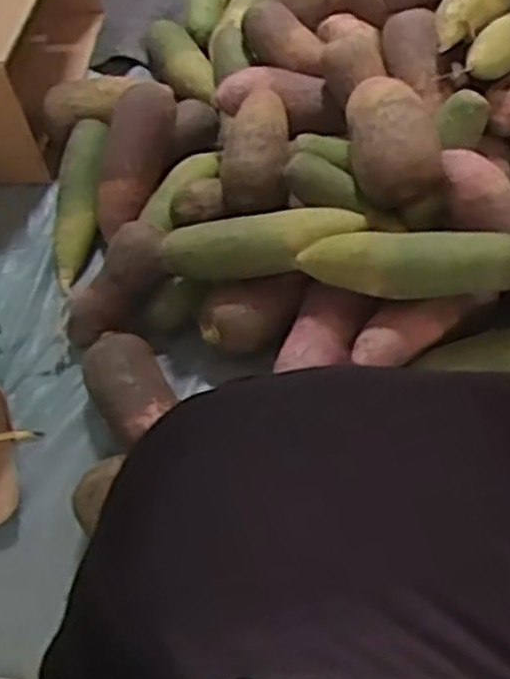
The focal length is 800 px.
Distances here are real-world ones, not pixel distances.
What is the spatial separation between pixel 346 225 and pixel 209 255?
133 mm

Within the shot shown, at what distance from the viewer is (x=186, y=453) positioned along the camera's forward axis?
0.287m

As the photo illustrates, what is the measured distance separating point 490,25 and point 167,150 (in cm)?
38.5

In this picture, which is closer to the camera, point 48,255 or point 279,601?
point 279,601

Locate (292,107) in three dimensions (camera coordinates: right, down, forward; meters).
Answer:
(0.043, -0.267, 0.913)

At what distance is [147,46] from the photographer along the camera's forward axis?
3.689 feet

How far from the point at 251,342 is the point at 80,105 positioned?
404 mm

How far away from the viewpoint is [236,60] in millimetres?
1051

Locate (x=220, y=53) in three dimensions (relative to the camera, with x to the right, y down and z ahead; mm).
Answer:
(-45, -376, 1048)

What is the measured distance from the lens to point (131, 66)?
112.8 centimetres

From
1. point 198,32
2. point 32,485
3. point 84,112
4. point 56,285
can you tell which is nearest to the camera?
point 32,485

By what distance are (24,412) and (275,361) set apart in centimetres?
25.4

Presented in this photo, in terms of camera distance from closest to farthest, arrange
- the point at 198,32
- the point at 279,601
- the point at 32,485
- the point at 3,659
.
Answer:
the point at 279,601 < the point at 3,659 < the point at 32,485 < the point at 198,32

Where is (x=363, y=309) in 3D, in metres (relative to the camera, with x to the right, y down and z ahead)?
(0.103, -0.029, 0.752)

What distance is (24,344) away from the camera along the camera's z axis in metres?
0.857

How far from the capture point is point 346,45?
0.879 m

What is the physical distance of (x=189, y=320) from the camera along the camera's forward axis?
825mm

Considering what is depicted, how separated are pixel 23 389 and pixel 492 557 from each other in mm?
636

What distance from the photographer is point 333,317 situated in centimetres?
75.3

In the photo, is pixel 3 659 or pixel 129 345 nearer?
pixel 3 659

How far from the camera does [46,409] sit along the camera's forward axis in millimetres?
800

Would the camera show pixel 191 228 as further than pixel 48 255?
No

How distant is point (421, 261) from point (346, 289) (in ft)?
0.275
